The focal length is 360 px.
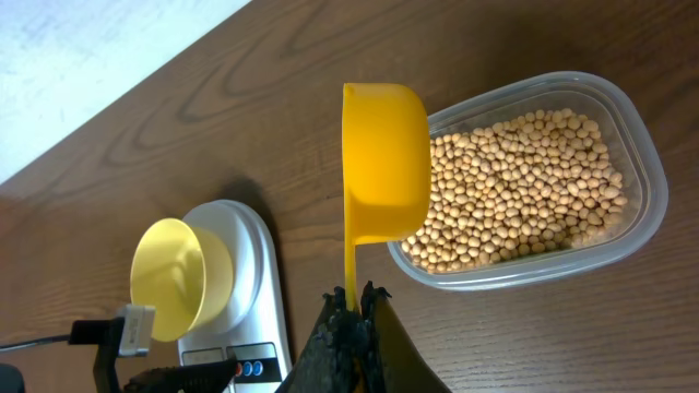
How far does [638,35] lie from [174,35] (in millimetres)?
528

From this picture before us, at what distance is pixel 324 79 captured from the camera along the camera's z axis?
38.9 centimetres

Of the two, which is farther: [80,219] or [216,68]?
[80,219]

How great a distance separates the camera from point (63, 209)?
0.640 meters

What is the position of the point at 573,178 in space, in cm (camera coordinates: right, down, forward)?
(14.8, -1.0, 22.8)

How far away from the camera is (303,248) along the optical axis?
0.370 metres

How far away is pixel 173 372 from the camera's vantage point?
30.8cm

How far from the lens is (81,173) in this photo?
0.628 meters

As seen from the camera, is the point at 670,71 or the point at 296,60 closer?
the point at 670,71

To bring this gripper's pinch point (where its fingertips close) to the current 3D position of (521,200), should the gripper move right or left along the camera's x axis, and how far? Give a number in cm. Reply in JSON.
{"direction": "right", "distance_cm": 11.6}

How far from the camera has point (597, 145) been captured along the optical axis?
221 mm

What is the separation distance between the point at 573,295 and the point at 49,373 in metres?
0.766

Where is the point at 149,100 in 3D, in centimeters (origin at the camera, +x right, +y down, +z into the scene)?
(-31.0, -14.7, 55.4)

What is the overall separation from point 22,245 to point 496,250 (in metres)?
0.886

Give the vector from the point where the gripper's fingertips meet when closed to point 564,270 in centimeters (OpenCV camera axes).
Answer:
(12.1, 0.7, 10.0)

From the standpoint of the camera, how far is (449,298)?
0.958ft

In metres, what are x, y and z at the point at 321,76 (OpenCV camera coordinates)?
(-0.027, -0.130, 0.391)

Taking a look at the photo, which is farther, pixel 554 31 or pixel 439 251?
pixel 554 31

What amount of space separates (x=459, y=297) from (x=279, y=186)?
22.1 centimetres

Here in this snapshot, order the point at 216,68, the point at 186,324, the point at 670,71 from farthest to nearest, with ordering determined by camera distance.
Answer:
1. the point at 216,68
2. the point at 186,324
3. the point at 670,71

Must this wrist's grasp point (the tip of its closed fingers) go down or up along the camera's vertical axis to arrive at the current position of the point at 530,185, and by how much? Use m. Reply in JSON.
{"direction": "up", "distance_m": 0.041}

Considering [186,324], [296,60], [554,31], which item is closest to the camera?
[554,31]

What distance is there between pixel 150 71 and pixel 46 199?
36.1 centimetres

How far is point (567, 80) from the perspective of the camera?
0.679ft

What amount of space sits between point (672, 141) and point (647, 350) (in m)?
0.140

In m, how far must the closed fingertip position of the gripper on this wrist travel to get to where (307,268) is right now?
0.275

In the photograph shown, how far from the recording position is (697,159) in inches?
9.02
